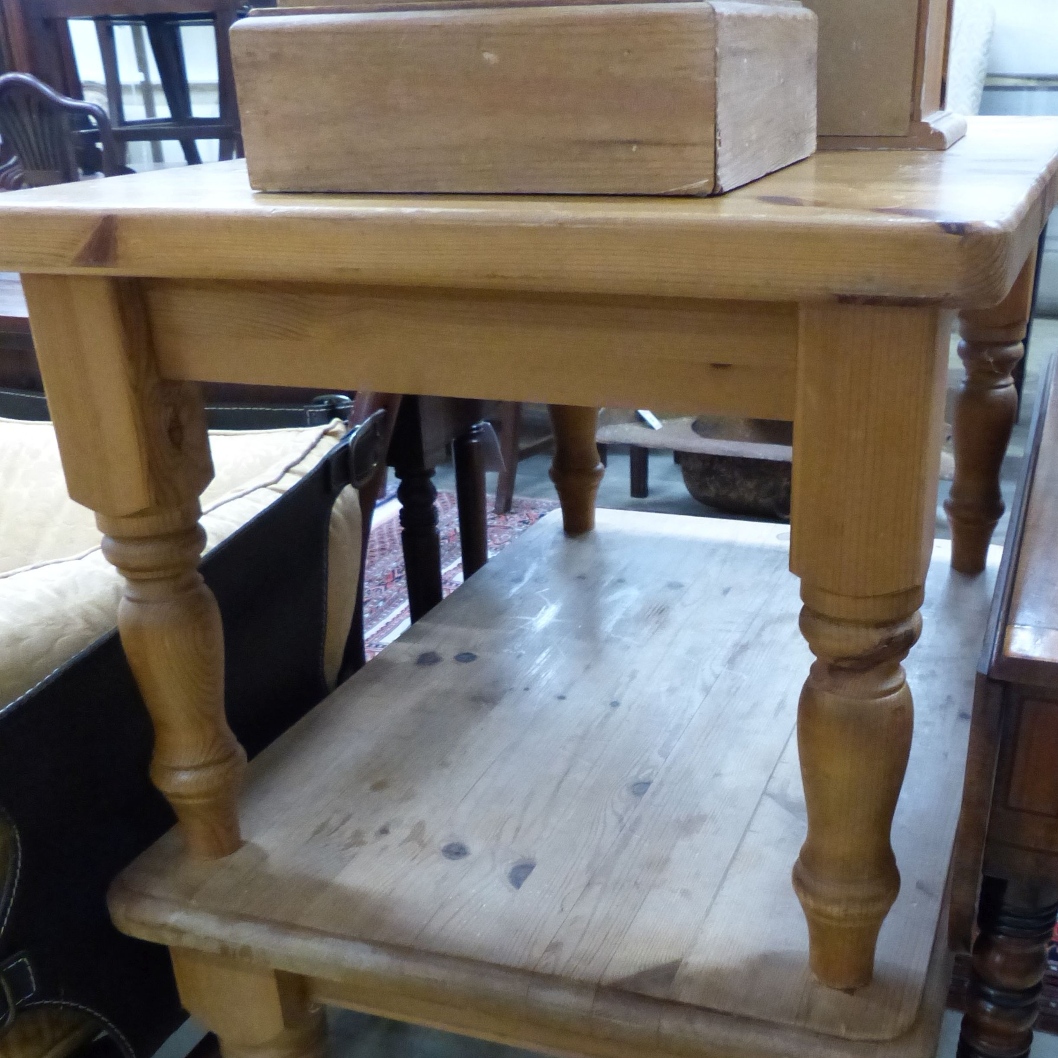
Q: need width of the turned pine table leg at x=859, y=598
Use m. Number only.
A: 0.09
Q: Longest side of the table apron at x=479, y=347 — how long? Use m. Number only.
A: 0.52
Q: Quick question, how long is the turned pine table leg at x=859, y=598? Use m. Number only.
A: 0.53
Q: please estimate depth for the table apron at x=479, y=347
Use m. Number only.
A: 1.32
